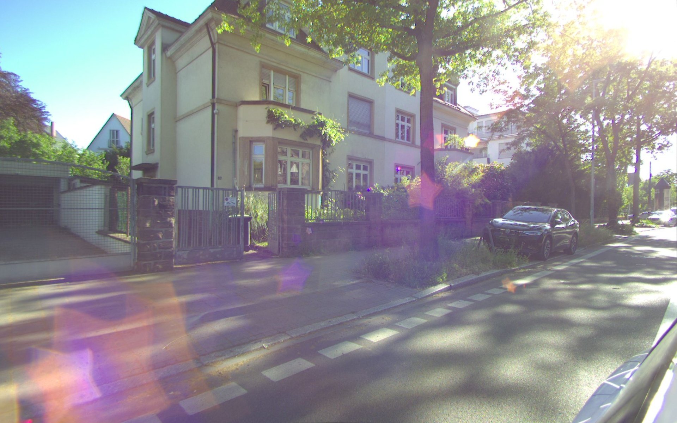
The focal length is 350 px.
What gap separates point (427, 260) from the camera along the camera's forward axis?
795cm

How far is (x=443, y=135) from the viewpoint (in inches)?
967

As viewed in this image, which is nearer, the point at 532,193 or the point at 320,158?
the point at 320,158

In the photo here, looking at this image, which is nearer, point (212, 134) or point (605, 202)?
point (212, 134)

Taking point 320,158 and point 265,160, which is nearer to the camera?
point 265,160

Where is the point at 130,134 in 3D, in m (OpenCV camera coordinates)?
(-12.74, -4.39, 21.91)

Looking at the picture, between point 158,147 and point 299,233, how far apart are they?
10.1 m

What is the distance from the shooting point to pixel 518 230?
35.2 feet

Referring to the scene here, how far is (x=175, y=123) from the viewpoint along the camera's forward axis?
16.2 meters

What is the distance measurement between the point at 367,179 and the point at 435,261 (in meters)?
12.0

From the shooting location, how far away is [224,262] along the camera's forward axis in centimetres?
813

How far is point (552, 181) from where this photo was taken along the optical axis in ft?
84.8

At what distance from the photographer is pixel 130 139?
2193 centimetres

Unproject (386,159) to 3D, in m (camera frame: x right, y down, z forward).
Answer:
(3.00, -2.64, 19.96)

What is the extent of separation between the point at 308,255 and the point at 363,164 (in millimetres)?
10966

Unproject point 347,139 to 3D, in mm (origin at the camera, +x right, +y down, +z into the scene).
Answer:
(716, -3368, 17873)

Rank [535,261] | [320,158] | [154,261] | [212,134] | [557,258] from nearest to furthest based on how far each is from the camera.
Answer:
[154,261] → [535,261] → [557,258] → [212,134] → [320,158]

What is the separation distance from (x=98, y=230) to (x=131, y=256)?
170 inches

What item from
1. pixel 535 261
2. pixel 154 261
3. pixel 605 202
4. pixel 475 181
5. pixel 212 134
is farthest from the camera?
pixel 605 202

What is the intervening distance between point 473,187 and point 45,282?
66.7ft

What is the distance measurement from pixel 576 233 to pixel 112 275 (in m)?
14.1

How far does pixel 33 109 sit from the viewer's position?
3734cm

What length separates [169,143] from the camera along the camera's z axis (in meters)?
16.1
